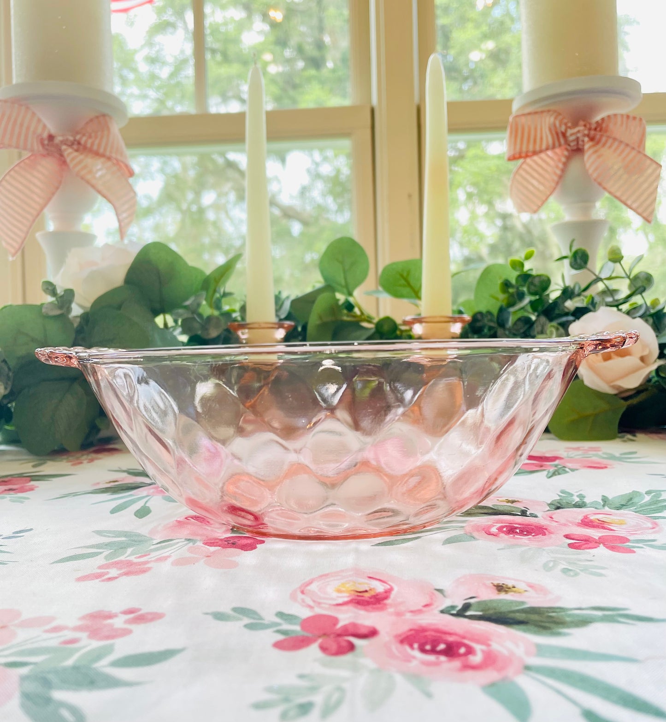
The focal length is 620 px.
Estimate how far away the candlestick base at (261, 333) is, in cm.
47.4
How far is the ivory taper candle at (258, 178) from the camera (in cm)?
49.6
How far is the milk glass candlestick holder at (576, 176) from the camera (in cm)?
68.6
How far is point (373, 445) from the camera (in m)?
0.244
